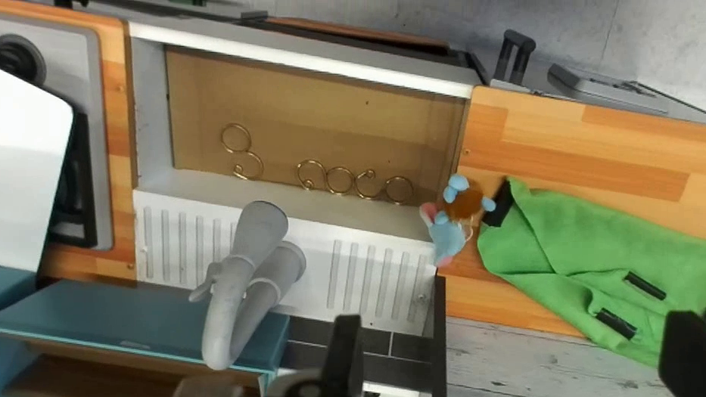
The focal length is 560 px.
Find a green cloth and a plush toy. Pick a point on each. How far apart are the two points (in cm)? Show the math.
Green cloth: at (564, 248), depth ≈ 55.1 cm
Plush toy: at (449, 221), depth ≈ 52.4 cm
Offset in the image plane ≈ 11.7 cm
Depth offset = 55.1 − 52.4 = 2.7 cm
Straight-line distance = √(offset in the image plane² + depth offset²) = √(11.7² + 2.7²) = 12.0 cm
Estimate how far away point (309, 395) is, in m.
0.11
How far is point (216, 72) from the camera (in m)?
0.58
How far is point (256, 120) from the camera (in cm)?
60.2
